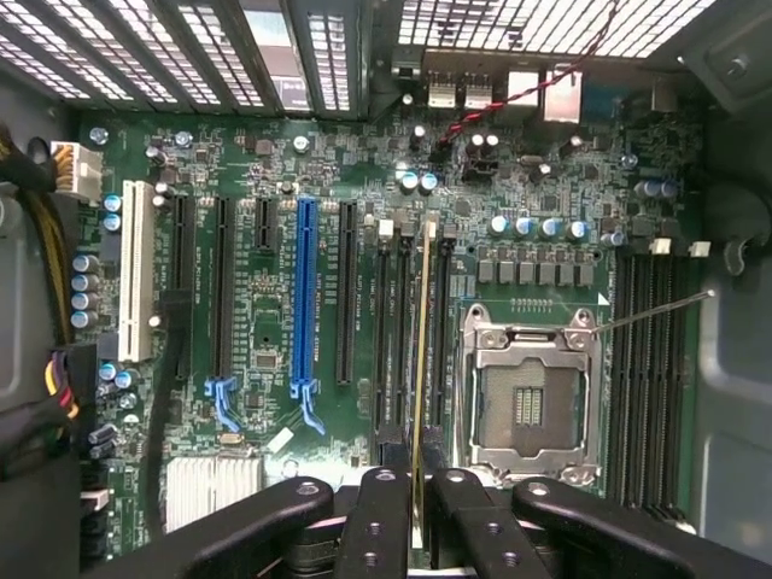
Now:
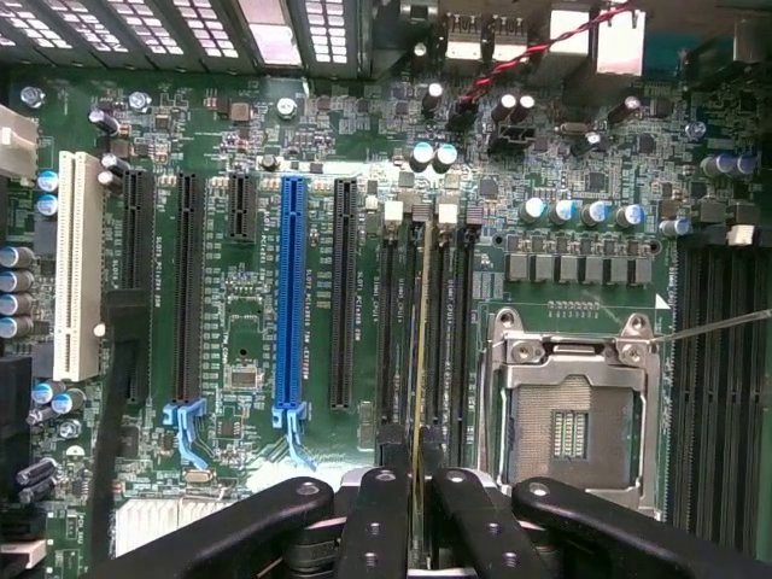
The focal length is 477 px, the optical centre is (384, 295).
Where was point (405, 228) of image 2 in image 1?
[396, 241]
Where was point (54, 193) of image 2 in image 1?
[117, 213]
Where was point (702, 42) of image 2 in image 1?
[633, 91]
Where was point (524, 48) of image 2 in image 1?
[489, 100]
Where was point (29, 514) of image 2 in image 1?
[96, 468]
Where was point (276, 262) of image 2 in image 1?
[293, 267]
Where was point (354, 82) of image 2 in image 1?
[354, 123]
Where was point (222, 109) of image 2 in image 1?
[249, 145]
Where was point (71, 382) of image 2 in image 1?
[130, 363]
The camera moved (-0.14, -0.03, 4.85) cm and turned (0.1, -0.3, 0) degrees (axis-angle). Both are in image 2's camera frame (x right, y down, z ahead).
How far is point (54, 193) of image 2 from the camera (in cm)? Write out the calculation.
Same point in image 1: (117, 213)
Lens distortion: small
Without the rotation = (117, 213) rotated by (-0.1, 0.3, 0) degrees = (120, 214)
Disparity in x = 120 - 54 = 66 px
Pixels from centre = 120 - 384 = -264 px
Depth = (focal length * move right - pixels from centre * move ahead) / disparity = (477 * (-0.14) - (-264) * 4.85) / 66 = (-66.78 - (-1280.4)) / 66 = 1213.62 / 66 = 18.4 cm
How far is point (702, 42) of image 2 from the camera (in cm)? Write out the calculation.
Same point in image 1: (633, 91)
Lens distortion: small
Without the rotation = (633, 91) rotated by (-0.1, 0.3, 0) degrees = (636, 91)
Disparity in x = 636 - 702 = -66 px
Pixels from centre = 636 - 384 = 252 px
Depth = (focal length * move right - pixels from centre * move ahead) / disparity = (477 * (-0.14) - 252 * 4.85) / (-66) = (-66.78 - 1222.2) / (-66) = -1288.98 / (-66) = 19.5 cm
